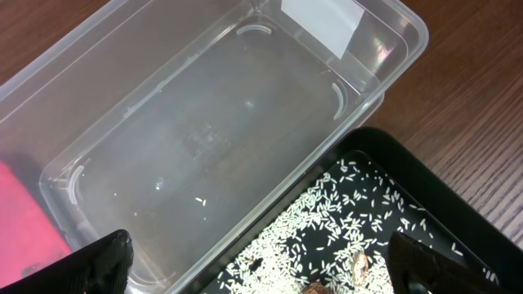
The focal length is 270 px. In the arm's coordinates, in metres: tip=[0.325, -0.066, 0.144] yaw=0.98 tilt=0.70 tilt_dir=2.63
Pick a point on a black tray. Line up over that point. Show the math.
Black tray: at (460, 227)
Spot straight below the gripper: (271, 229)
Error right in the image ≈ 0.155 m
Error up in the image ≈ 0.003 m
Image right, in the arm's axes = (cos(yaw), sin(yaw)) = (cos(0.98), sin(0.98)) = (0.557, 0.830)
Image up, in the arm's axes = (-sin(yaw), cos(yaw)) = (-0.830, 0.557)
Move = error right · image right + error up · image up = 0.155 · (0.557, 0.830) + 0.003 · (-0.830, 0.557) = (0.084, 0.130) m
Goal = tip + move = (0.325, -0.066) + (0.084, 0.130) = (0.409, 0.064) m
Distance to move = √(0.084² + 0.130²) = 0.155 m
Lined up before the move (within 0.02 m)? 0.155 ≥ 0.02, so no
